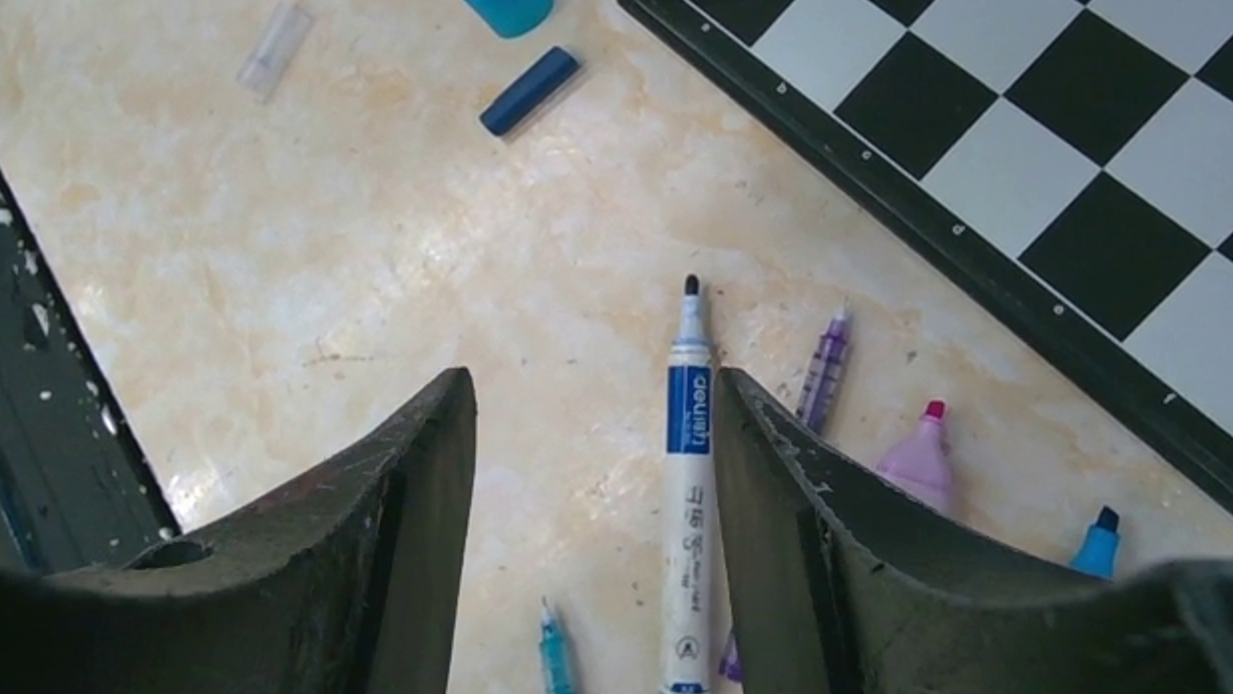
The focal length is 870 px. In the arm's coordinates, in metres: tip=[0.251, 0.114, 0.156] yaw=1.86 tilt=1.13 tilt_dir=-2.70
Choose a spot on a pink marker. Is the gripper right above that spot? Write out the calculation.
Pink marker: at (918, 455)
Going straight down, the gripper lands at: (732, 432)
Offset right in the image ≈ 0.057 m
Offset up in the image ≈ -0.009 m
Image right, in the arm's axes = (cos(yaw), sin(yaw)) = (cos(1.86), sin(1.86)) = (-0.285, 0.958)
Image up, in the arm's axes = (-sin(yaw), cos(yaw)) = (-0.958, -0.285)
Move = offset right × image right + offset up × image up = 0.057 × (-0.285, 0.958) + (-0.009) × (-0.958, -0.285) = (-0.008, 0.057) m
Goal = tip + move = (0.251, 0.114) + (-0.008, 0.057) = (0.243, 0.171) m
Length of the move = √((-0.008)² + 0.057²) = 0.058 m
Lined up (within 0.02 m)? 0.058 ≥ 0.02, so no
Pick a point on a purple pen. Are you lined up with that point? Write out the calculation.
Purple pen: at (824, 365)
Going straight down, the gripper lands at: (732, 432)
Offset right in the image ≈ 0.031 m
Offset up in the image ≈ 0.020 m
Image right, in the arm's axes = (cos(yaw), sin(yaw)) = (cos(1.86), sin(1.86)) = (-0.285, 0.958)
Image up, in the arm's axes = (-sin(yaw), cos(yaw)) = (-0.958, -0.285)
Move = offset right × image right + offset up × image up = 0.031 × (-0.285, 0.958) + 0.020 × (-0.958, -0.285) = (-0.028, 0.024) m
Goal = tip + move = (0.251, 0.114) + (-0.028, 0.024) = (0.223, 0.138) m
Length of the move = √((-0.028)² + 0.024²) = 0.037 m
Lined up (within 0.02 m)? 0.037 ≥ 0.02, so no
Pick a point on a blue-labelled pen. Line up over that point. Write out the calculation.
Blue-labelled pen: at (688, 527)
Going straight down, the gripper lands at: (732, 432)
Offset right in the image ≈ -0.013 m
Offset up in the image ≈ -0.030 m
Image right, in the arm's axes = (cos(yaw), sin(yaw)) = (cos(1.86), sin(1.86)) = (-0.285, 0.958)
Image up, in the arm's axes = (-sin(yaw), cos(yaw)) = (-0.958, -0.285)
Move = offset right × image right + offset up × image up = -0.013 × (-0.285, 0.958) + (-0.030) × (-0.958, -0.285) = (0.032, -0.004) m
Goal = tip + move = (0.251, 0.114) + (0.032, -0.004) = (0.283, 0.110) m
Length of the move = √(0.032² + (-0.004)²) = 0.032 m
Lined up before the move (within 0.02 m)? 0.032 ≥ 0.02, so no
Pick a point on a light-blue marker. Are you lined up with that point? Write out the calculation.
Light-blue marker: at (1094, 545)
Going straight down, the gripper lands at: (732, 432)
Offset right in the image ≈ 0.102 m
Offset up in the image ≈ -0.033 m
Image right, in the arm's axes = (cos(yaw), sin(yaw)) = (cos(1.86), sin(1.86)) = (-0.285, 0.958)
Image up, in the arm's axes = (-sin(yaw), cos(yaw)) = (-0.958, -0.285)
Move = offset right × image right + offset up × image up = 0.102 × (-0.285, 0.958) + (-0.033) × (-0.958, -0.285) = (0.003, 0.107) m
Goal = tip + move = (0.251, 0.114) + (0.003, 0.107) = (0.254, 0.221) m
Length of the move = √(0.003² + 0.107²) = 0.107 m
Lined up (within 0.02 m)? 0.107 ≥ 0.02, so no
